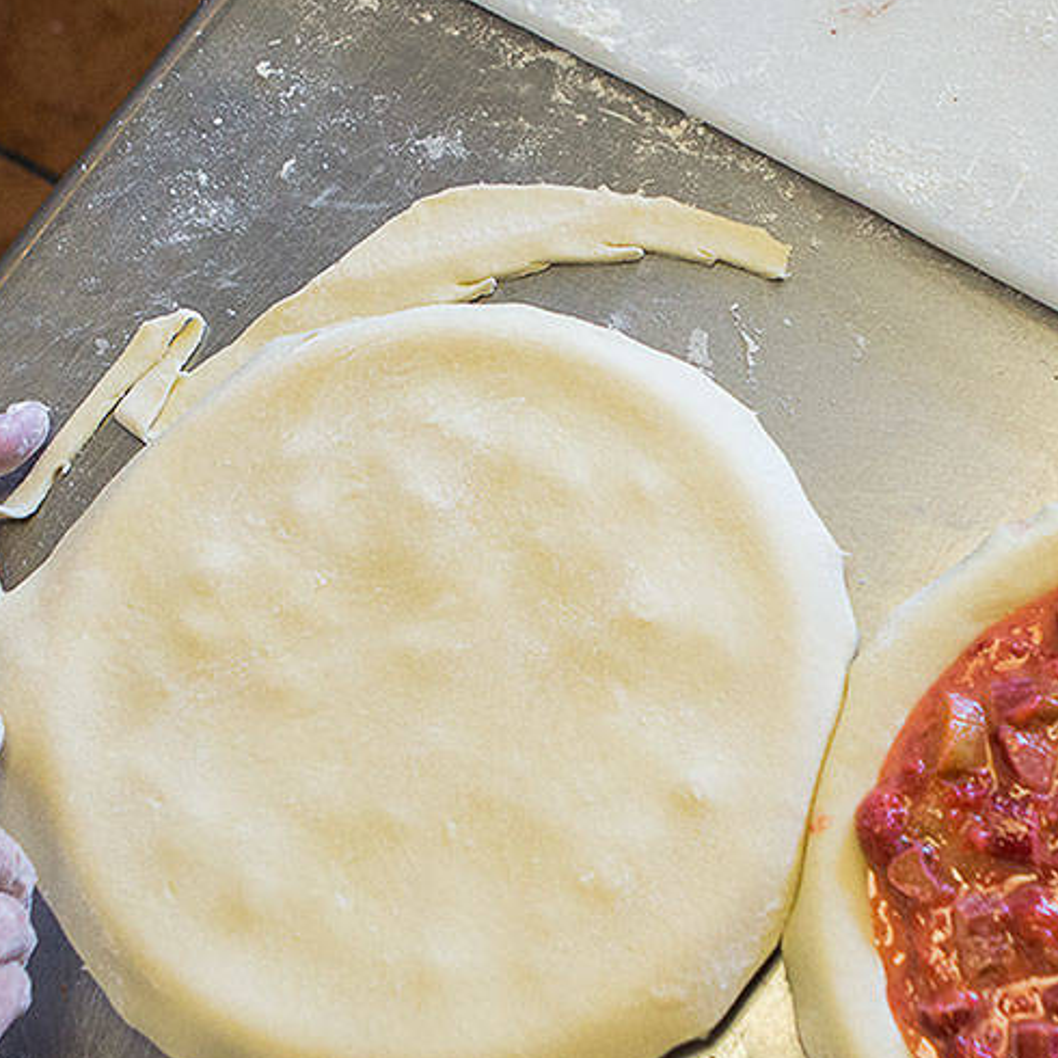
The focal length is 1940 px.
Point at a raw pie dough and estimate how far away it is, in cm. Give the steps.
Pixel: (424, 717)
Opposite edges: (35, 860), (836, 558)
Apparent span = √((836 - 35)² + (860 - 558)²) = 856 px
True span ≈ 26.9 cm
Depth = focal length · true span / apparent span = 1940 · 26.9 / 856 = 61.0 cm
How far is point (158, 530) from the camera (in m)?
0.646
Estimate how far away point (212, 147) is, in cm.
71.8
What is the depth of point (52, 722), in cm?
62.5
